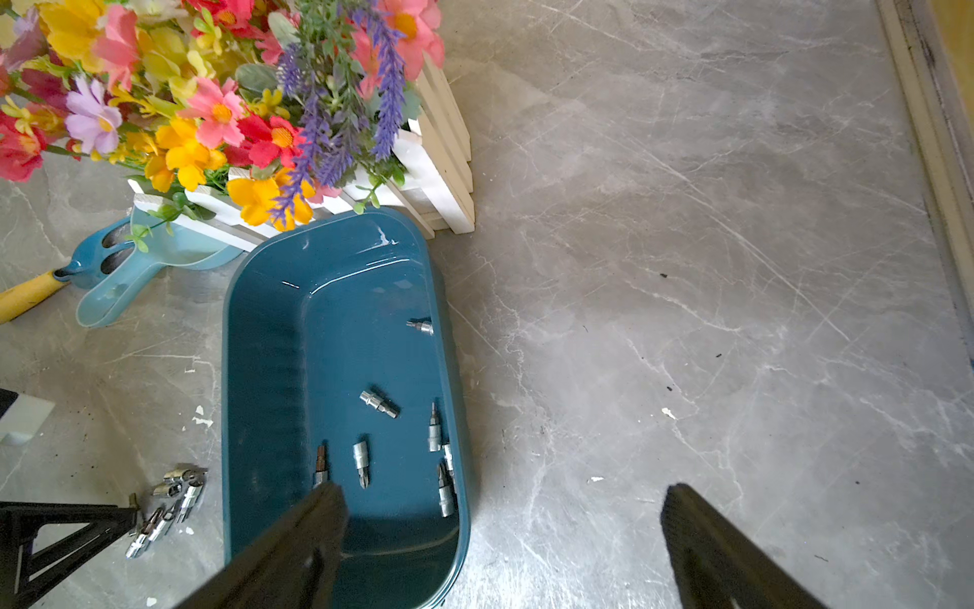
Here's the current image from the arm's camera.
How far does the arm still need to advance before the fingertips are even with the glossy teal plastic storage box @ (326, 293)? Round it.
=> Roughly 22 centimeters ahead of the tips.
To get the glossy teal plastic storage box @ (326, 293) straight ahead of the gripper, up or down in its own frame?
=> Move the gripper down.
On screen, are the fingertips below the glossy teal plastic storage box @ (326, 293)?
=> Yes.
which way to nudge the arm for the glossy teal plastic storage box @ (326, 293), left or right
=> From what I can see, left.
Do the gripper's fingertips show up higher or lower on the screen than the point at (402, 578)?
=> The gripper's fingertips are higher in the photo.
